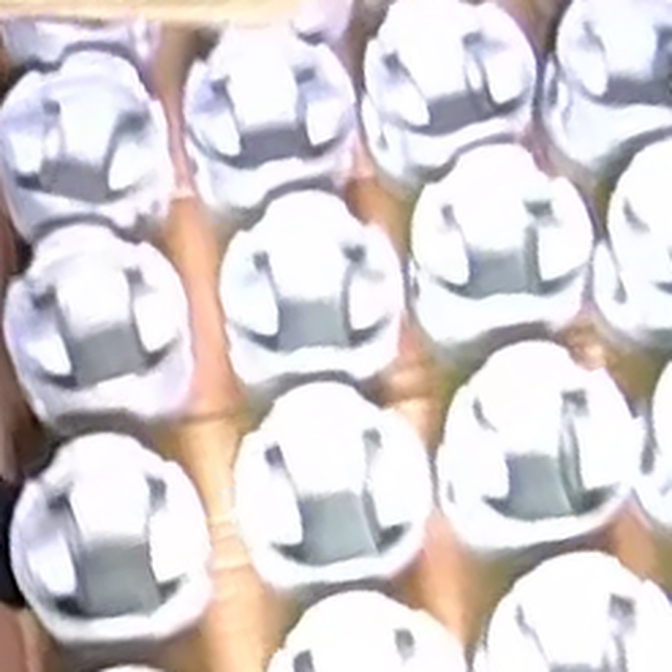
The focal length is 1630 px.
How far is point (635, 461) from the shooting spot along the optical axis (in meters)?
0.82

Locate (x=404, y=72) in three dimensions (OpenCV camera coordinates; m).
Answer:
(0.038, -0.147, 0.903)

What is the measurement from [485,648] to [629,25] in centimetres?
36.4

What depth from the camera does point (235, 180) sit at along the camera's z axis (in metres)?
0.88

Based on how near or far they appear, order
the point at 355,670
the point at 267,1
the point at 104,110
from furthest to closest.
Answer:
the point at 104,110 > the point at 355,670 > the point at 267,1

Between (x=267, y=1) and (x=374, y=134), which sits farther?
(x=374, y=134)

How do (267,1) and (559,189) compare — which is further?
(559,189)

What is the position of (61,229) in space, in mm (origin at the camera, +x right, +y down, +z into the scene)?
(-141, -54, 831)

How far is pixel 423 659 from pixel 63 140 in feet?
1.13

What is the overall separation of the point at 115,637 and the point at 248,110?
0.31 metres

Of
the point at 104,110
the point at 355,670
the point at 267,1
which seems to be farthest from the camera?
the point at 104,110

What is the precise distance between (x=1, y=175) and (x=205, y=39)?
0.14 meters

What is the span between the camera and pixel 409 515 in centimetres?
80.9

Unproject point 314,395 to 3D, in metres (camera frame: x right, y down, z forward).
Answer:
(-0.011, 0.030, 0.832)

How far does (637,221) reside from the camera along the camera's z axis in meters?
0.86

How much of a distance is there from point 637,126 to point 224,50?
0.23 meters

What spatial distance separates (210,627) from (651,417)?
246 millimetres

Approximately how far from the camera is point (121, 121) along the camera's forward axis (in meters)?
0.89

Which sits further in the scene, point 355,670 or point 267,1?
point 355,670

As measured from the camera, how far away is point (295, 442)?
83.5 cm

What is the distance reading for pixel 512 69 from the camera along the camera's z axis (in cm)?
90.0

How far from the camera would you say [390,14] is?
901 mm

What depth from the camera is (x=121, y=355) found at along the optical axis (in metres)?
0.86
